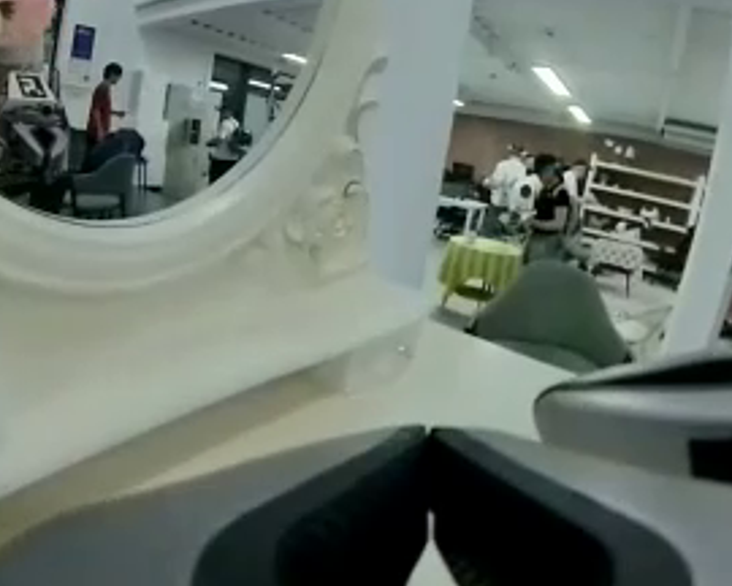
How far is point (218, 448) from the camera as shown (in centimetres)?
38.4

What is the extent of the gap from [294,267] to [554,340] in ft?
3.201

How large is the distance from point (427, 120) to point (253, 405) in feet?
1.848

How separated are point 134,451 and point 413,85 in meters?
0.630

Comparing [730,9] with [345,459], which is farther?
[730,9]

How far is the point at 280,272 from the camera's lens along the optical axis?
50.0 centimetres

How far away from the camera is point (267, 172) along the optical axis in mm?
432

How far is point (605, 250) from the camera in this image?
4753 millimetres

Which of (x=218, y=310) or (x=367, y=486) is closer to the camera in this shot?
(x=367, y=486)

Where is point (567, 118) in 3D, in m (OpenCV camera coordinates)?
(2.747, -2.352, 4.778)

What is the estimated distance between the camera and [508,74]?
14.123ft

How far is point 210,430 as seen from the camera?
0.406 m

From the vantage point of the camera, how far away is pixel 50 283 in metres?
0.281

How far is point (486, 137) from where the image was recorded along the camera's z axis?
509.4 centimetres

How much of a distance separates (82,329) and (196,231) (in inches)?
5.27

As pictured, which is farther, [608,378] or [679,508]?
[608,378]

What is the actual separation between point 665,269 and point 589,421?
19.430 feet

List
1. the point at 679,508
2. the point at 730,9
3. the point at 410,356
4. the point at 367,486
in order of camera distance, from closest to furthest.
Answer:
the point at 679,508 < the point at 367,486 < the point at 410,356 < the point at 730,9

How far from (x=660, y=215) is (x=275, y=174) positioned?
5845 millimetres

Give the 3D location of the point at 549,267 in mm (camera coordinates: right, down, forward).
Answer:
(611, -75, 1278)

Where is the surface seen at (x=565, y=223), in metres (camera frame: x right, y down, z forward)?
(1.714, -0.566, 3.206)

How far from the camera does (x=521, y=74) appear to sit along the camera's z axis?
4.273 metres

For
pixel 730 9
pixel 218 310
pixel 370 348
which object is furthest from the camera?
pixel 730 9
